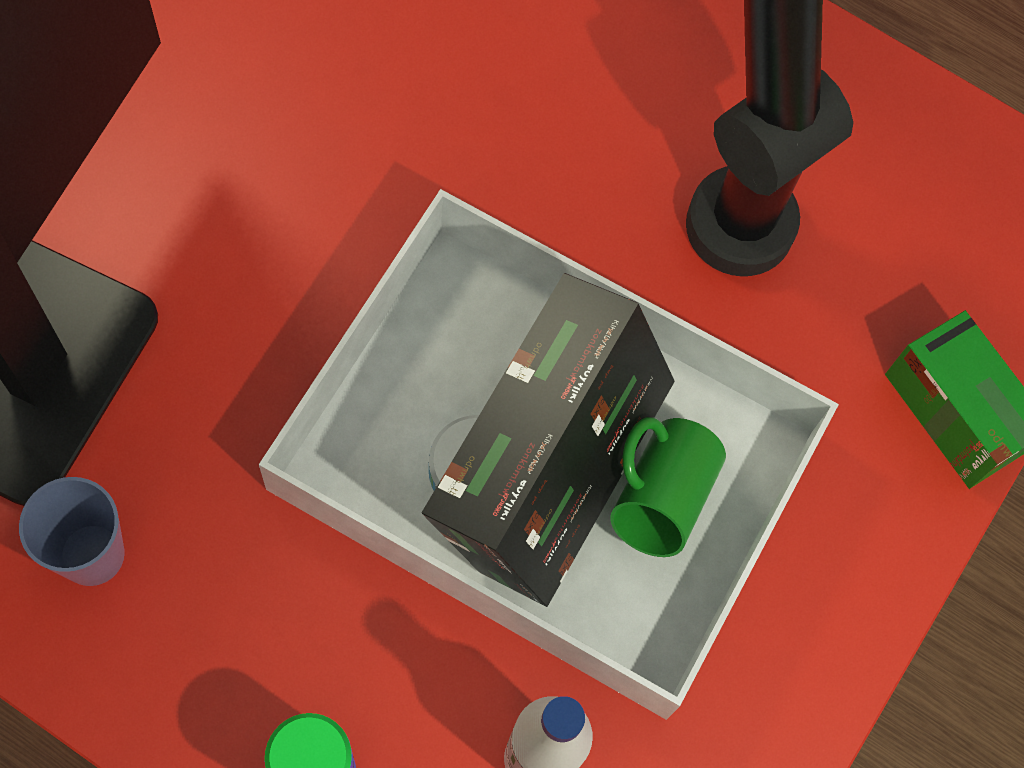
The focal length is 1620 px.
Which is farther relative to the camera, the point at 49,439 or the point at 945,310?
the point at 945,310

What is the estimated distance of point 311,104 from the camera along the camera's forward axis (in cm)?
156.2

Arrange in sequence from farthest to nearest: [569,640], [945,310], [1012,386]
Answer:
[945,310] → [1012,386] → [569,640]

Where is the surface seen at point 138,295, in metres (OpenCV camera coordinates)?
(-0.339, -0.080, 1.474)

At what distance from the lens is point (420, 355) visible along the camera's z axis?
1477 mm

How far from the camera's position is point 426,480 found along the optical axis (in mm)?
1437

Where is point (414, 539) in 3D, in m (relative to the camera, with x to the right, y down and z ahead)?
(-0.085, 0.136, 1.418)

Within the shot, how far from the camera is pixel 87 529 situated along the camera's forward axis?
1.403 m

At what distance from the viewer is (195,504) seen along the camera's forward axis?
1.421 meters

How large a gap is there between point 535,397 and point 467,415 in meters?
0.187

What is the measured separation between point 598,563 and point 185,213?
0.504m

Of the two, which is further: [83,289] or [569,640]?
[83,289]

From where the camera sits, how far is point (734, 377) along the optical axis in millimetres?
1459

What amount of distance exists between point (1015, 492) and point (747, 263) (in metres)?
0.999

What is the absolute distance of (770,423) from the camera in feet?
4.838

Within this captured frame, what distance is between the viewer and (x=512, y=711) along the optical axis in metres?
1.375

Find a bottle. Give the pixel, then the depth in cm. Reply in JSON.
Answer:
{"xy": [550, 735], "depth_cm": 114.7}

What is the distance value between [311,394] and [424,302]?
0.167 metres
